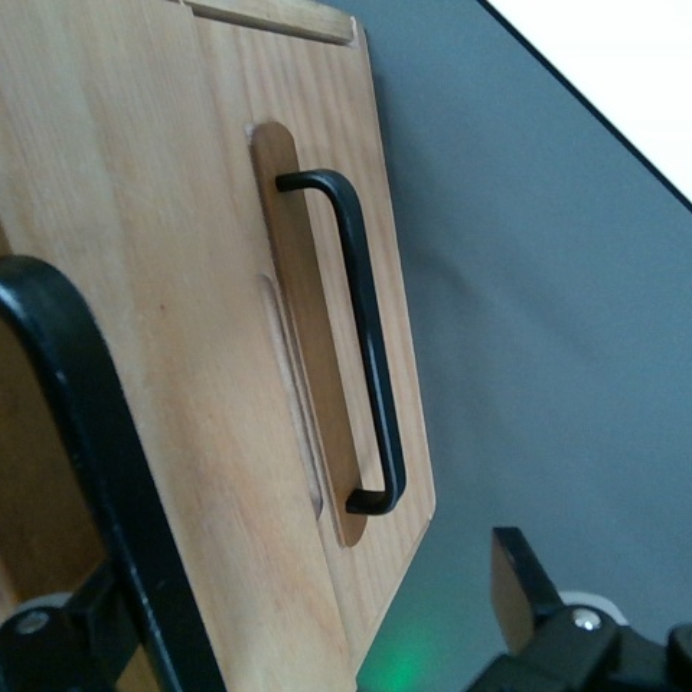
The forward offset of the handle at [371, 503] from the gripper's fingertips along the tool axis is 11.8 centimetres.
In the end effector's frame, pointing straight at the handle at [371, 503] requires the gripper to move down.
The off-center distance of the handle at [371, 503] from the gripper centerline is 1.6 centimetres to the right.
